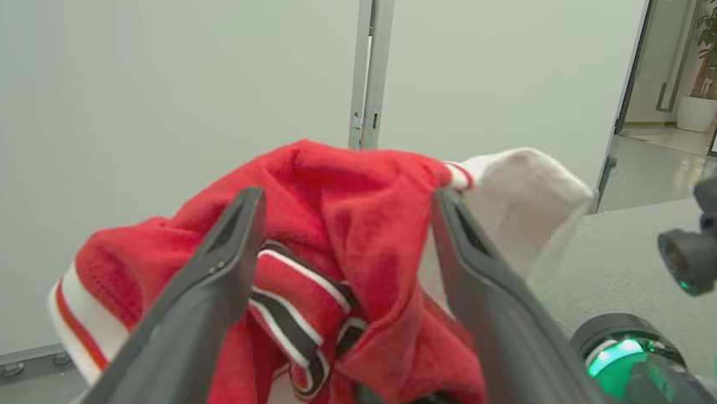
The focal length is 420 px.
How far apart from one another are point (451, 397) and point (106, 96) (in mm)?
709

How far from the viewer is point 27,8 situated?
54.1cm

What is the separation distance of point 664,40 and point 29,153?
5180 mm

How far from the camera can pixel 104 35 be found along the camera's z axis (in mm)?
605

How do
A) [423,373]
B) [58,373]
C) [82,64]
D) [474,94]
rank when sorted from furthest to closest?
[474,94], [58,373], [82,64], [423,373]

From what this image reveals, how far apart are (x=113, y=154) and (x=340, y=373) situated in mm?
695

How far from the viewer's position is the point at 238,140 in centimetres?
78.2

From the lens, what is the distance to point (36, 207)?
2.090 ft

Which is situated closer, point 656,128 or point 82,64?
point 82,64

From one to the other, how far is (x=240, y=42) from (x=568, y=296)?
0.655 meters

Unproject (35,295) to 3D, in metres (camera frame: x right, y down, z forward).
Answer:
(-0.556, 0.162, 0.680)

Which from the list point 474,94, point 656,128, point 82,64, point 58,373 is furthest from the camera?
point 656,128

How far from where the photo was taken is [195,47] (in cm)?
68.2

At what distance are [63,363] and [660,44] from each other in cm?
523.3

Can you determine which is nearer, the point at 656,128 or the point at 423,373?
the point at 423,373

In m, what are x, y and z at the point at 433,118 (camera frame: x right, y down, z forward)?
(0.187, -0.207, 1.016)

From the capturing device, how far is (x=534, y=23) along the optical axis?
3.568ft

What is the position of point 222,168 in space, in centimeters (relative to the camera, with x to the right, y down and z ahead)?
(-25.9, -6.6, 77.8)

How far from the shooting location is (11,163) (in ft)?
1.958

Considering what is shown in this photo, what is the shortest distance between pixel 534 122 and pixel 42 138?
1.184 meters

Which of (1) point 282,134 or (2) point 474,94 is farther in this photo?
(2) point 474,94

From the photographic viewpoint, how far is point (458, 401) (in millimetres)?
125

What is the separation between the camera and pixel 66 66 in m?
0.592
